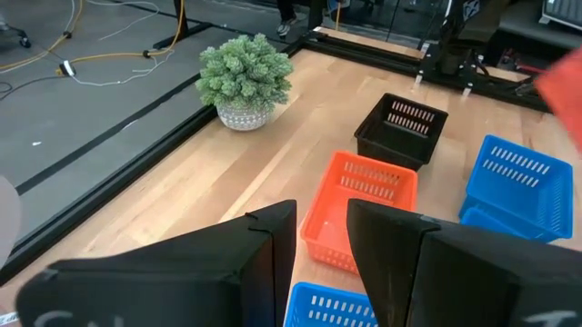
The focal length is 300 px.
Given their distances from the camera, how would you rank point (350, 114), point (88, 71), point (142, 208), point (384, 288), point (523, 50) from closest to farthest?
point (384, 288), point (142, 208), point (350, 114), point (523, 50), point (88, 71)

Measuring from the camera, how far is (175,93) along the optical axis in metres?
2.292

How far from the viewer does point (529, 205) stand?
17.49 inches

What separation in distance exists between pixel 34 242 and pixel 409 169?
1.558 ft

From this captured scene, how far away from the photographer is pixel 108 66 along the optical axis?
8.253 feet

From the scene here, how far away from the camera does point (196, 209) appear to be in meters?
0.408

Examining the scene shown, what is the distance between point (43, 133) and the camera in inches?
72.74

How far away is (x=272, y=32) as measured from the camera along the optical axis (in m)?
3.164

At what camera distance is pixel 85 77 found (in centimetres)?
236.7

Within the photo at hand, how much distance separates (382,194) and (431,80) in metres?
0.440

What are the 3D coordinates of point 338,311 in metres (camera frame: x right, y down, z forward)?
(0.044, 0.142, 0.289)

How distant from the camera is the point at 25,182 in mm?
1560

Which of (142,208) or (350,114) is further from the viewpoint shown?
(350,114)

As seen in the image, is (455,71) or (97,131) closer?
(455,71)

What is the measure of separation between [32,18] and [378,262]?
446.5 cm

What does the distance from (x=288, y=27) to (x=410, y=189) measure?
3077 mm

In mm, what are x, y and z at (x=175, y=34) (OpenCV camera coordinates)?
(-1232, -1391, 3060)

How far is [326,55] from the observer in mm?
836

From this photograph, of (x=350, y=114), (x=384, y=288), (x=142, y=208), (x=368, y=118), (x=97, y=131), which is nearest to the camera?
(x=384, y=288)

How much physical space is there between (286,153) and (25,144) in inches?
80.69

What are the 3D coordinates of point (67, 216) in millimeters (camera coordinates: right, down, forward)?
(-286, 63, 369)

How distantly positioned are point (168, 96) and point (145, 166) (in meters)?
2.001

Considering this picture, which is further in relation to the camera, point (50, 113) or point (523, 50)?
point (50, 113)
